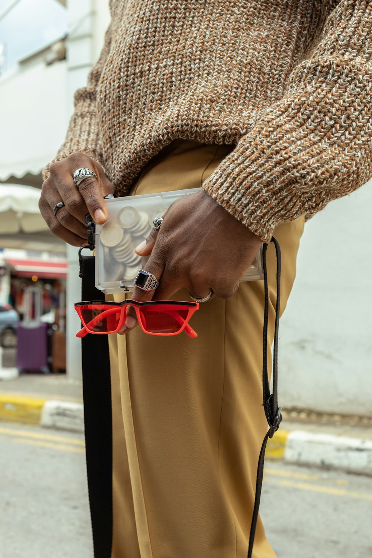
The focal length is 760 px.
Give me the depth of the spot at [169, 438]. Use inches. 35.4 inches
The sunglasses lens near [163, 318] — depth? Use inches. 33.2 inches
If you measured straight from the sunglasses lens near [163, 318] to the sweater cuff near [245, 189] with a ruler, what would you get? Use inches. 6.7 inches
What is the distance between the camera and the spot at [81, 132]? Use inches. 44.0 inches
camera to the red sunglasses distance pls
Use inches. 33.2 inches
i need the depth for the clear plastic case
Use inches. 34.9 inches
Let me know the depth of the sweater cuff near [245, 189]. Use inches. 31.1 inches
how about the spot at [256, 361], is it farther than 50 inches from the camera no
